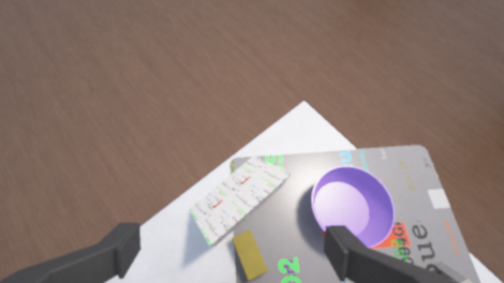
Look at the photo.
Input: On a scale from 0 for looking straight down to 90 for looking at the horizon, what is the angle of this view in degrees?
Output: 23 deg
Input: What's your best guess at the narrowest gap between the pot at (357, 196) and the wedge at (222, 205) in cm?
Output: 4 cm
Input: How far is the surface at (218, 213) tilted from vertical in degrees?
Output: 40 deg
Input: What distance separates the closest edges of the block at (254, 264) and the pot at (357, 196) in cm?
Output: 9 cm
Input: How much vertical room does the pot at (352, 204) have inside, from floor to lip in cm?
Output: 4 cm
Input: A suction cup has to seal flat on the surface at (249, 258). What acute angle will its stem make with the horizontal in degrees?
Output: 90 deg
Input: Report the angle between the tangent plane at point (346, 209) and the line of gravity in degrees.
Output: 90 deg
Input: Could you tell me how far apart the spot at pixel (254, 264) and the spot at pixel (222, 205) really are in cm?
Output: 9 cm
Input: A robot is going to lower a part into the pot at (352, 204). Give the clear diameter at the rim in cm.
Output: 11 cm
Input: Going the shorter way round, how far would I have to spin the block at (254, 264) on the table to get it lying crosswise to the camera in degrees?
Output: 65 deg
